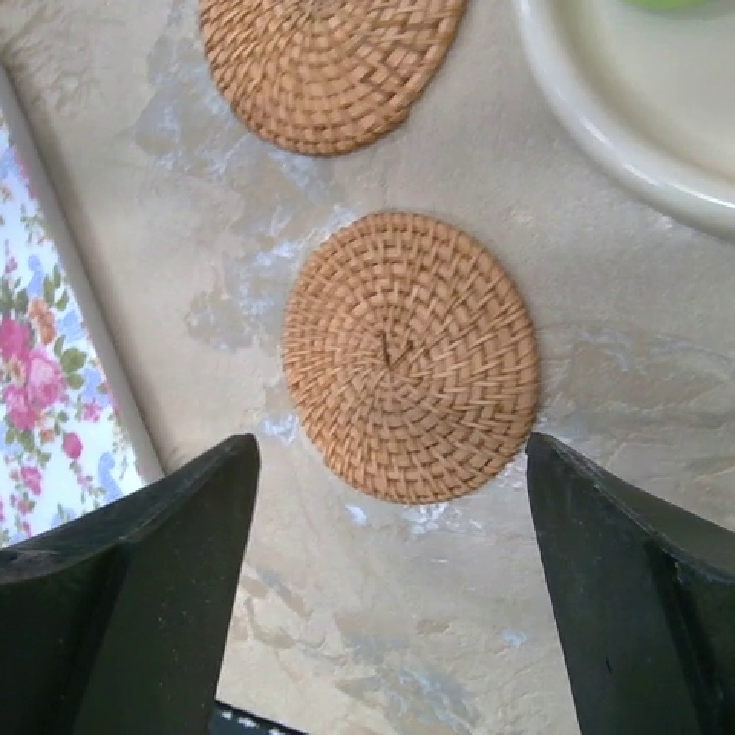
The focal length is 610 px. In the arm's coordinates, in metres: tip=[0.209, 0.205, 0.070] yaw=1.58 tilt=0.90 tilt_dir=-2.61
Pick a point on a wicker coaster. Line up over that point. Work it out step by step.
Wicker coaster: at (411, 356)
Where the gripper would land: (478, 415)
Gap right in the picture ≈ -0.024 m
Gap up in the picture ≈ 0.018 m
Picture right, in the arm's axes = (cos(yaw), sin(yaw)) = (cos(1.58), sin(1.58)) = (-0.009, 1.000)
Picture up, in the arm's axes = (-sin(yaw), cos(yaw)) = (-1.000, -0.009)
Move = gap right × picture right + gap up × picture up = -0.024 × (-0.009, 1.000) + 0.018 × (-1.000, -0.009) = (-0.018, -0.024) m
New position = tip + move = (0.209, 0.205) + (-0.018, -0.024) = (0.191, 0.181) m
Length of the move = √((-0.018)² + (-0.024)²) = 0.030 m
Lined up before the move (within 0.02 m)? 0.030 ≥ 0.02, so no
